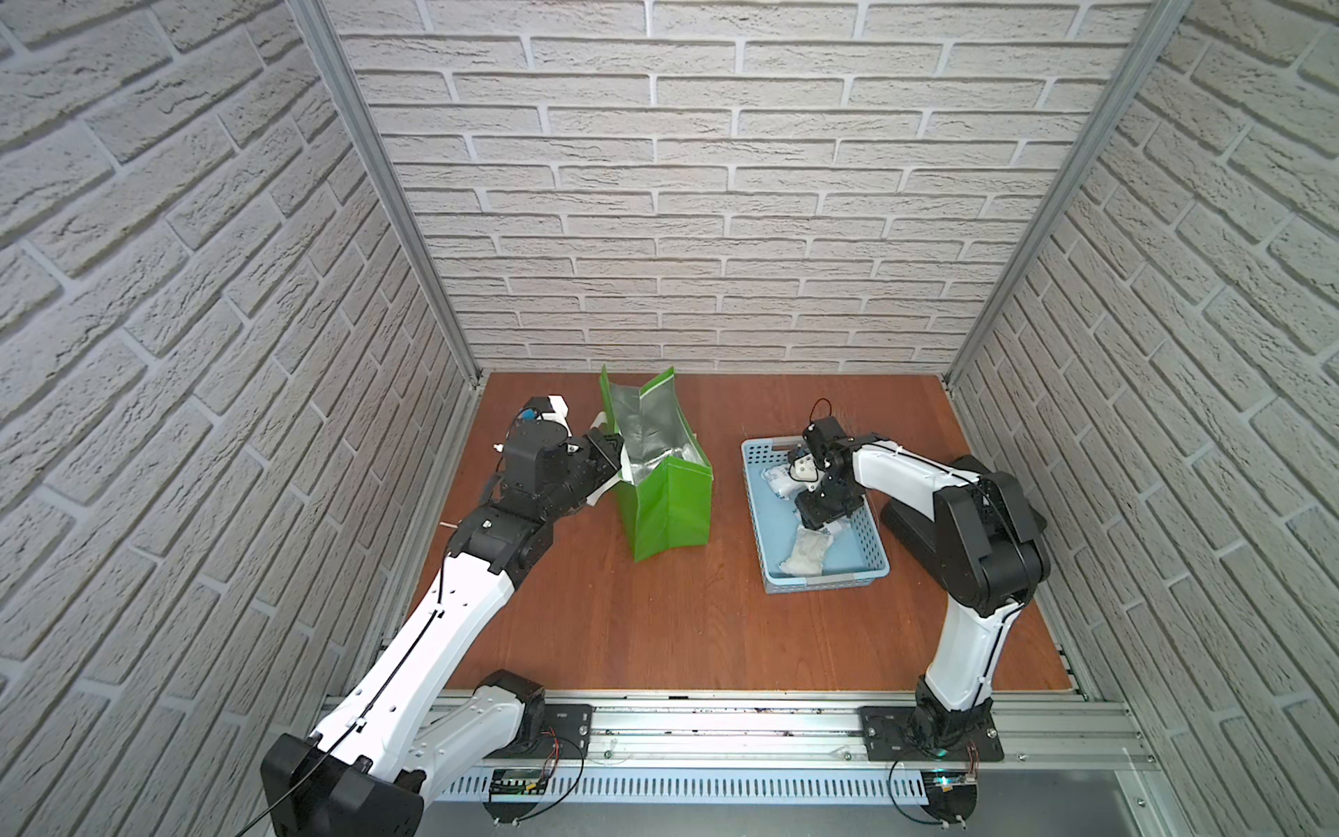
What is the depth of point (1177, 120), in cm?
69.9
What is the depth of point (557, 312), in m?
1.133
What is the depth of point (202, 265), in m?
0.558
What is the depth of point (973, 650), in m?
0.578
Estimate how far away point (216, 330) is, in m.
0.579
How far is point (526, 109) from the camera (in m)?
0.816
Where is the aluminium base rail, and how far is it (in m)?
(690, 752), 0.757 m
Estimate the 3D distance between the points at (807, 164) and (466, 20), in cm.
56.2
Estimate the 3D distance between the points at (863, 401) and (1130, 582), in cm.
57.8
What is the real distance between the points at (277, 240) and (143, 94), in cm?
18.7
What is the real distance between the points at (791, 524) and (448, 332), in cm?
85.3
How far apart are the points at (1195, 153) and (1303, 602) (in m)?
0.567
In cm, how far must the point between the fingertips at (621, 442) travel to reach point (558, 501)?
17.6
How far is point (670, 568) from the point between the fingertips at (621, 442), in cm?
31.1
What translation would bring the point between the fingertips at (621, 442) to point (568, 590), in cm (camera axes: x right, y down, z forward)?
-11.4, 26.9, 15.2
